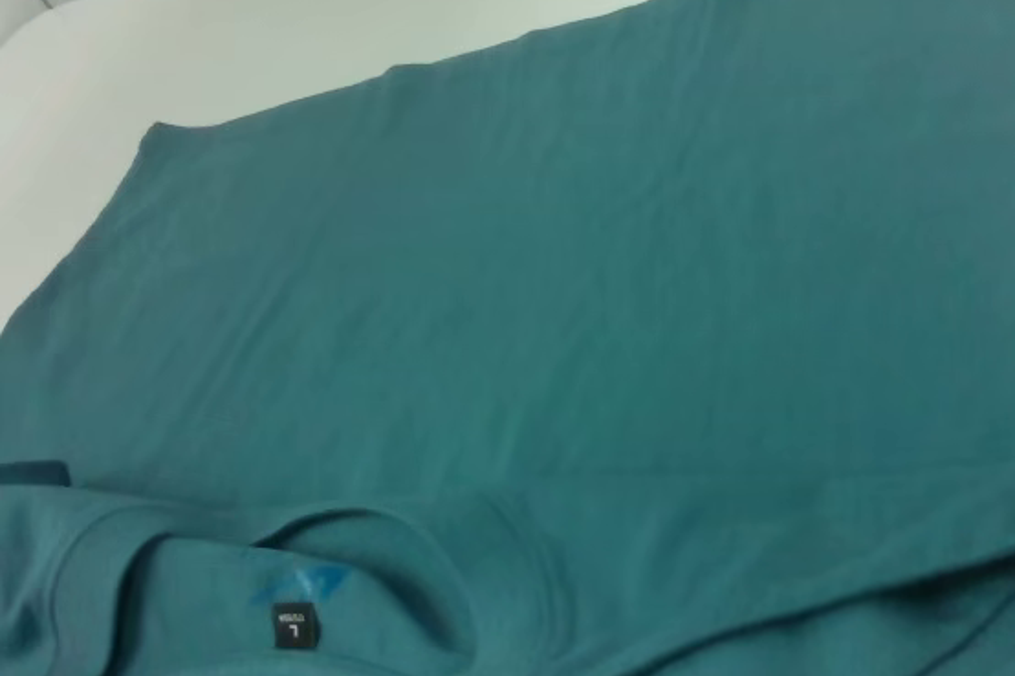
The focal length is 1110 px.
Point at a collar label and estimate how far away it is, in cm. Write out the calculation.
Position in the image: (295, 627)
Edges: (295, 603), (295, 649)
Apparent size = 649 − 603 = 46 px
Actual size ≈ 1.5 cm
Depth = focal length × actual size ÷ apparent size = 1110 × 1.5 ÷ 46 = 36.2 cm
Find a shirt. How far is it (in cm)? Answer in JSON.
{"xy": [642, 255], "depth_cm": 43.1}
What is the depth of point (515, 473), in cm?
38.1
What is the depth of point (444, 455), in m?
0.399
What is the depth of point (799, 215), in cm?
41.8
